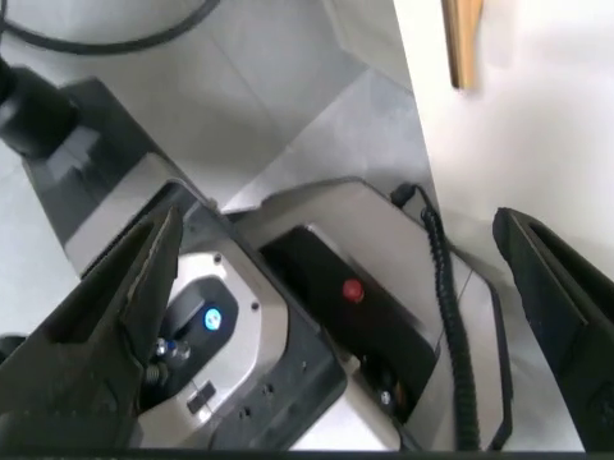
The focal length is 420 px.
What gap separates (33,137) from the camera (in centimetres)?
56.0

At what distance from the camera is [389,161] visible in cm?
84.4

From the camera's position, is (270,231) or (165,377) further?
(270,231)

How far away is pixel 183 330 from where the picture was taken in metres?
0.455

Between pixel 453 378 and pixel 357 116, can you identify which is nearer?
pixel 453 378

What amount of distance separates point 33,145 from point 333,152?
1.849 ft

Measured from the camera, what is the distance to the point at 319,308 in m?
0.681

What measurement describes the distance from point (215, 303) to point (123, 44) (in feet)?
1.409

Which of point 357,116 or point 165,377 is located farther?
point 357,116

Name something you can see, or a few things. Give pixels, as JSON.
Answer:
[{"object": "brass handle", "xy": [463, 37]}]

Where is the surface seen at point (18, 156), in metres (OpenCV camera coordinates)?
(-0.425, -0.109, 0.613)

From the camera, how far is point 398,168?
830mm

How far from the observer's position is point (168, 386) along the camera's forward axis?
448 millimetres

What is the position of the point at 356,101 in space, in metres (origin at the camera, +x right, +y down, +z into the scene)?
(0.110, -0.285, 0.921)

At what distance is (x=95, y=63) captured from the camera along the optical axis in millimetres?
619

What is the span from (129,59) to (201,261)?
38.2 centimetres

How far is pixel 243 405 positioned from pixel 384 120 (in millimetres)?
653

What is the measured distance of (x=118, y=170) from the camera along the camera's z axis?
1.812 feet
